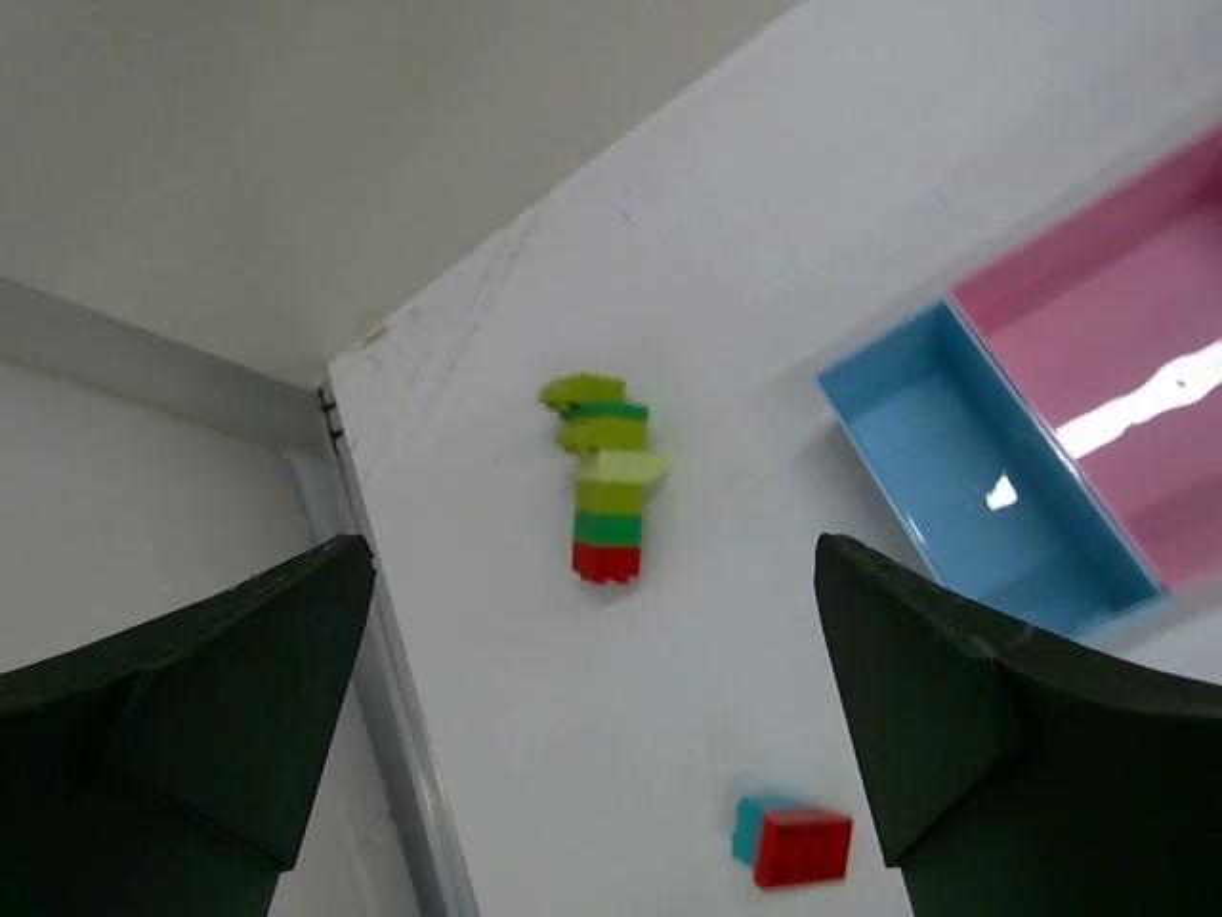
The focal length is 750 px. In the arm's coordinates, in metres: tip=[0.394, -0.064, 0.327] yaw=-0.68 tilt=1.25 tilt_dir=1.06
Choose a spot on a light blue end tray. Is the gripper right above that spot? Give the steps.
Light blue end tray: pixel (995, 507)
Going straight down, the gripper lands at: (857, 657)
Gap right in the image: about 0.080 m
Gap up in the image: about 0.074 m
Image right, in the arm's axes = (cos(yaw), sin(yaw)) = (cos(-0.68), sin(-0.68)) = (0.778, -0.629)
Image up, in the arm's axes = (-sin(yaw), cos(yaw)) = (0.629, 0.778)
Move = gap right * image right + gap up * image up = 0.080 * (0.778, -0.629) + 0.074 * (0.629, 0.778) = (0.109, 0.007) m
Goal = tip + move = (0.394, -0.064) + (0.109, 0.007) = (0.503, -0.057) m
Distance to move = sqrt(0.109^2 + 0.007^2) = 0.109 m
Lined up (within 0.02 m)? 0.109 >= 0.02, so no
